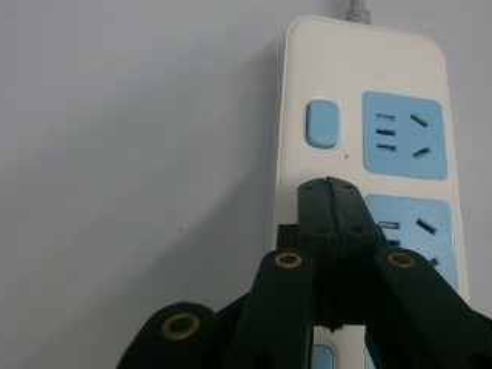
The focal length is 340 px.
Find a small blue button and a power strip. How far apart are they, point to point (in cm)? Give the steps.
Small blue button: at (322, 134), depth ~ 12.4 cm
Power strip: at (365, 128), depth ~ 13.0 cm
Offset across the image ~ 1.7 cm
Depth offset = 13.0 - 12.4 = 0.6 cm
Total distance = sqrt(offset across the image**2 + depth offset**2) = sqrt(1.7**2 + 0.6**2) = 1.8 cm
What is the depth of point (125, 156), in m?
0.138
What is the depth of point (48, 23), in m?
0.146
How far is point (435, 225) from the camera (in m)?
0.124
